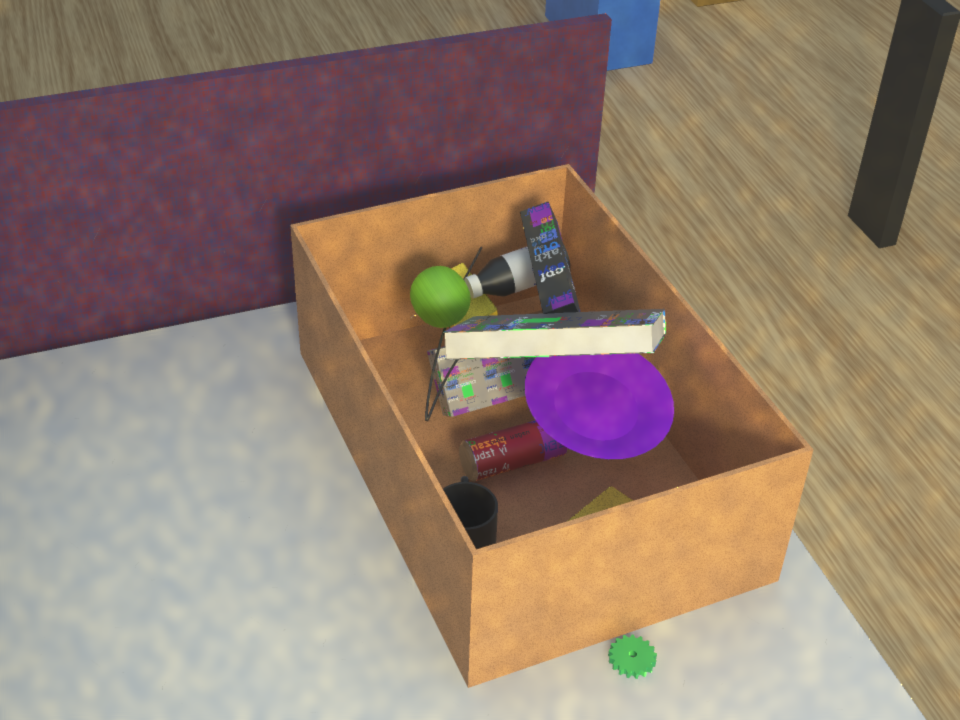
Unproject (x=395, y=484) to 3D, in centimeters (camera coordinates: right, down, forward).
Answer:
(-9.7, 14.4, 157.0)

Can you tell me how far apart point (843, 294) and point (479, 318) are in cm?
159.1

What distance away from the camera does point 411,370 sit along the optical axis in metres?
1.875

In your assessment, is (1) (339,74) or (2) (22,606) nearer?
(2) (22,606)

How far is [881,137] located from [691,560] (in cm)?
184.4

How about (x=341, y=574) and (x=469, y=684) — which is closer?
(x=469, y=684)

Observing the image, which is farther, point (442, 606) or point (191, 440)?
point (191, 440)

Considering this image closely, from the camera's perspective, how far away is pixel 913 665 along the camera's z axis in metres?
2.283

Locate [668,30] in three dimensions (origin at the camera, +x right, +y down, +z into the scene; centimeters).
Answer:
(54.8, -95.8, 395.7)

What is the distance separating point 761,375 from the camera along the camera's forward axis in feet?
9.272

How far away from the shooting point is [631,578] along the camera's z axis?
148.4cm

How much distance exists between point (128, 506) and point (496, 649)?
515mm

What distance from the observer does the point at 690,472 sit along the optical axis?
1.742 m

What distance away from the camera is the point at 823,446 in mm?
2672

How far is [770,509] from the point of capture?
1.510 m

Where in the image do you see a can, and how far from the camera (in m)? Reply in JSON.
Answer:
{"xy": [508, 450], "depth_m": 1.699}

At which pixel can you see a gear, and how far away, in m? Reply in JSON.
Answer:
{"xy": [628, 662], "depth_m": 1.510}

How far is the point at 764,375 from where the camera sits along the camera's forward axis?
282.6 centimetres

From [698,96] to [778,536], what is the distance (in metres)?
2.326
